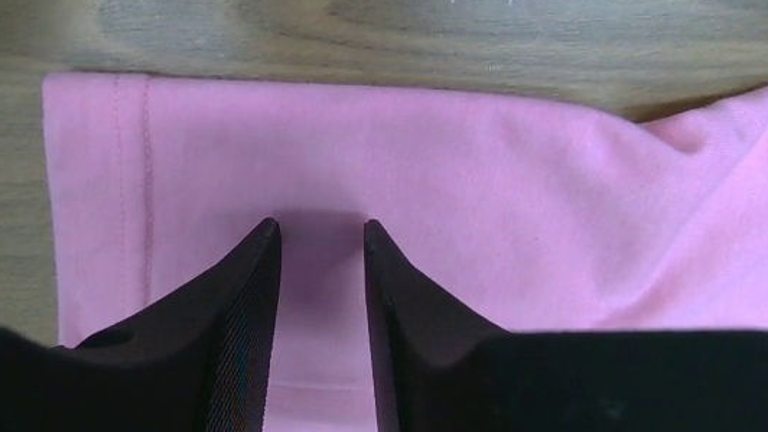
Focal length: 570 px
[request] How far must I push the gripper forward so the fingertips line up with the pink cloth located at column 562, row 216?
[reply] About 0.7 cm along the axis.
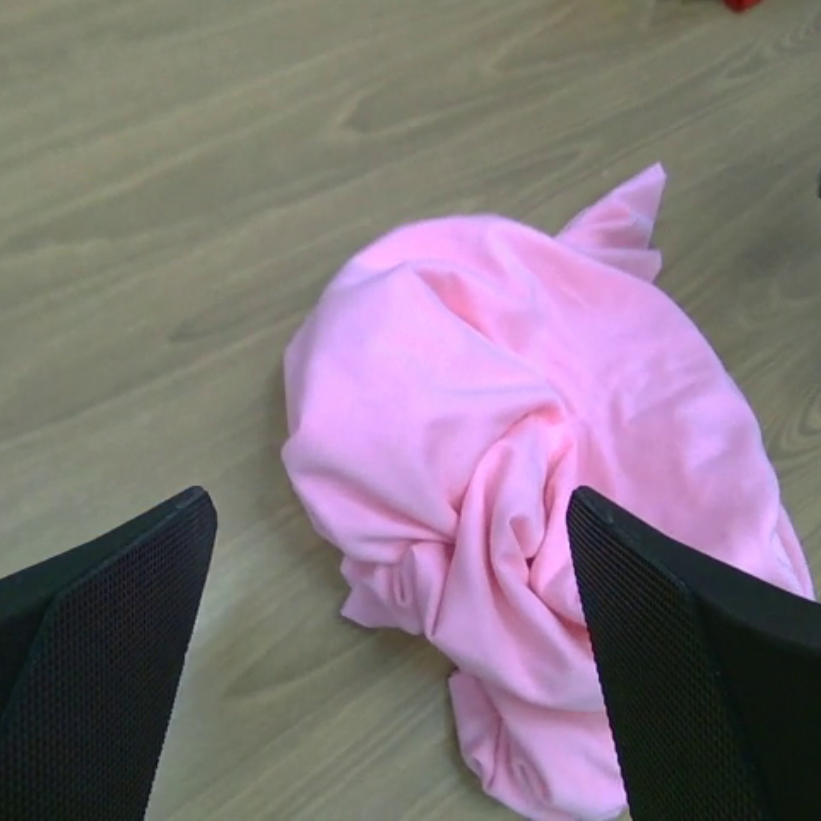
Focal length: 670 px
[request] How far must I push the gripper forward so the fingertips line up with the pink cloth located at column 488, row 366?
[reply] About 11.5 cm along the axis.
